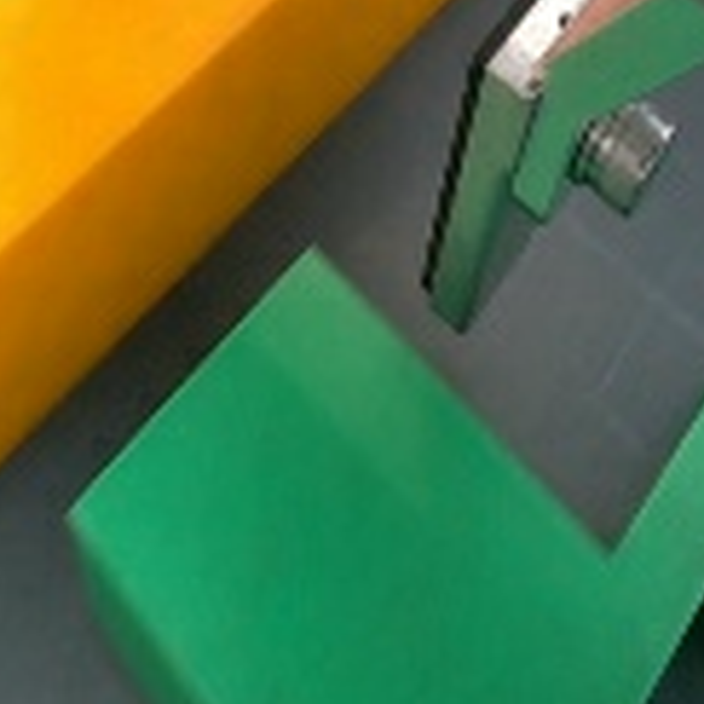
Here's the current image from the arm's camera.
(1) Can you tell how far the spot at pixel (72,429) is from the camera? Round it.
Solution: 15 cm
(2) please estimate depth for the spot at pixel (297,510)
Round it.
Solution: 11 cm
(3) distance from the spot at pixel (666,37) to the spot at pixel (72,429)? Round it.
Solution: 10 cm
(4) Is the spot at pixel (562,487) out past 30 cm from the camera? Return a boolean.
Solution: false
